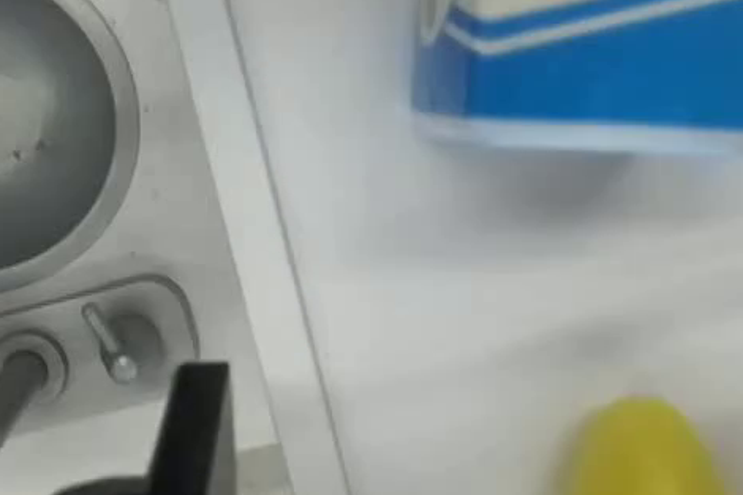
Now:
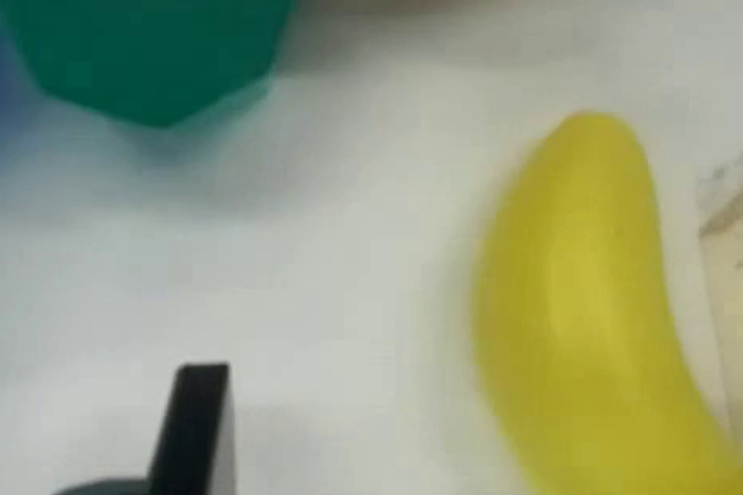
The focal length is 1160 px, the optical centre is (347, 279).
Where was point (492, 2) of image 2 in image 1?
out of view
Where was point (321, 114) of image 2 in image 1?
out of view
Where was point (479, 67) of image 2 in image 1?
out of view
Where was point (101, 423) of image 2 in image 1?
out of view
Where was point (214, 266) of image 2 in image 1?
out of view
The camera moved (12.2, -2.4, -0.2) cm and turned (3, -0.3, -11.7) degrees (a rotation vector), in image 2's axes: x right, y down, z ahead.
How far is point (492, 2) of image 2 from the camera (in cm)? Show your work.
Same point in image 1: out of view, so can't triangulate
Depth ≈ 18.4 cm
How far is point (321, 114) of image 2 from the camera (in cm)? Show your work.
Same point in image 1: out of view, so can't triangulate
Depth ≈ 18.4 cm
